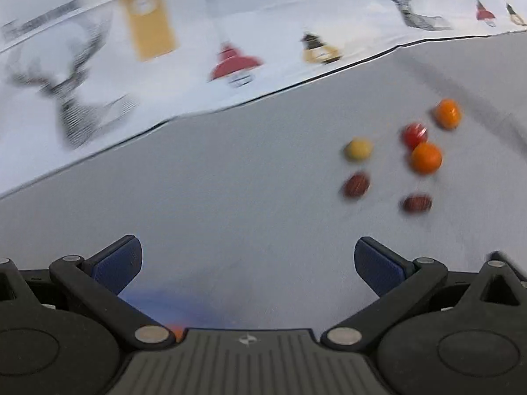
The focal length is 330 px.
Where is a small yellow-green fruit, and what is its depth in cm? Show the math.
Position in the image: (359, 149)
Edge pixels: (344, 149), (372, 149)
Size in pixels = 372 − 344 = 28 px
Real size ≈ 3.3 cm
Distance from the camera = focal length × real size ÷ size in pixels = 330 × 3.3 ÷ 28 = 38.9 cm
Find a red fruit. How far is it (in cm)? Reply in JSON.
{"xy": [415, 133], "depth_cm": 37.0}
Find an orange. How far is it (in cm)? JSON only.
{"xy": [427, 157], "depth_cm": 34.0}
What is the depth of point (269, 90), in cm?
45.0
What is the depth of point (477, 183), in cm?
33.2
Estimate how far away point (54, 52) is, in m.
0.41
